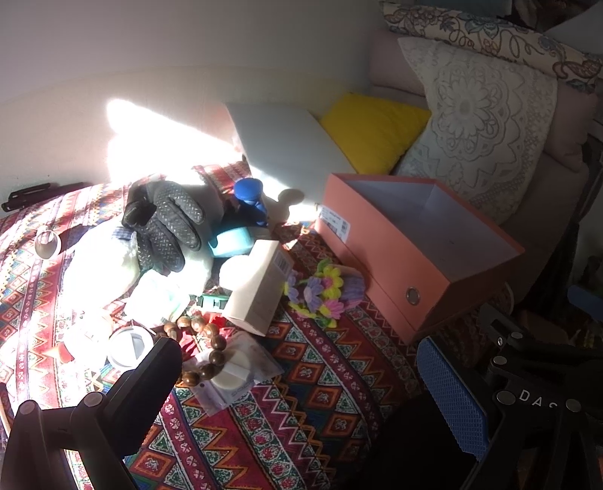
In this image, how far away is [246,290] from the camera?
332mm

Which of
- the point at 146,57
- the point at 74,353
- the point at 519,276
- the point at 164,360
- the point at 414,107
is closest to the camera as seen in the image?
the point at 164,360

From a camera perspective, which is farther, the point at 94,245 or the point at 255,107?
the point at 255,107

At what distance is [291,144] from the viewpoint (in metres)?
0.741

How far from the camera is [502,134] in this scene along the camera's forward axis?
560 mm

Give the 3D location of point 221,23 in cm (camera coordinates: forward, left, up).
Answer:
(59.4, 23.3, 67.3)

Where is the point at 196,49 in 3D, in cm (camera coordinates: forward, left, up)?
(61.4, 30.2, 59.0)

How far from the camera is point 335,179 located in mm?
492

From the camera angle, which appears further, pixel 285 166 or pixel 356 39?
pixel 356 39

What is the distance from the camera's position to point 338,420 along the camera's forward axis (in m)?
0.282

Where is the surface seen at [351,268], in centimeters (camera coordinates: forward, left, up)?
(39.5, -7.1, -2.1)

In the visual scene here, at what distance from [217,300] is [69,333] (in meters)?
0.228

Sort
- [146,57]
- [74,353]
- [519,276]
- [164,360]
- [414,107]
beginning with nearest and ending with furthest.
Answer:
[164,360]
[74,353]
[146,57]
[519,276]
[414,107]

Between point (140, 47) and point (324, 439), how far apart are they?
3.062ft

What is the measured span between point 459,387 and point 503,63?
2.864ft

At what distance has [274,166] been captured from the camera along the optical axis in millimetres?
663

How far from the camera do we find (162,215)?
312mm

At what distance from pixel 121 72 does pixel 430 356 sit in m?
0.879

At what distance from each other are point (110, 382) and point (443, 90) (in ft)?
3.286

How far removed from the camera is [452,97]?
0.647m

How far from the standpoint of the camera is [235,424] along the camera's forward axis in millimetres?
254

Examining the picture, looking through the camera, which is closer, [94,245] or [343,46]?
[94,245]

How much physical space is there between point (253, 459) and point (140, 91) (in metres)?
0.866
